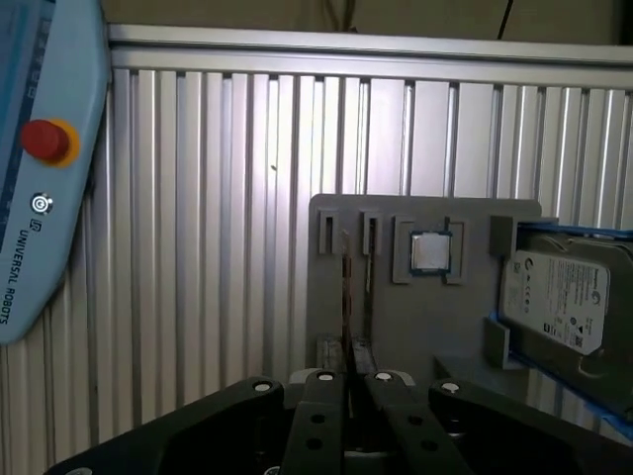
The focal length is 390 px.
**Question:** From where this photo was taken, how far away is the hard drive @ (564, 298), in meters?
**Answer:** 0.263 meters

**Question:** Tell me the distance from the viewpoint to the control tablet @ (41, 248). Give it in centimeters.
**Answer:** 31.0 centimeters

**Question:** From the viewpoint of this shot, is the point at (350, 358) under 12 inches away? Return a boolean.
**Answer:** True

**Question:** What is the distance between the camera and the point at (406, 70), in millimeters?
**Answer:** 337 millimeters

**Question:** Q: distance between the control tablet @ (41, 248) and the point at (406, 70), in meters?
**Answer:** 0.337 meters

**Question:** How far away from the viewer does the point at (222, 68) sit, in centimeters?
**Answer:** 33.1 centimeters

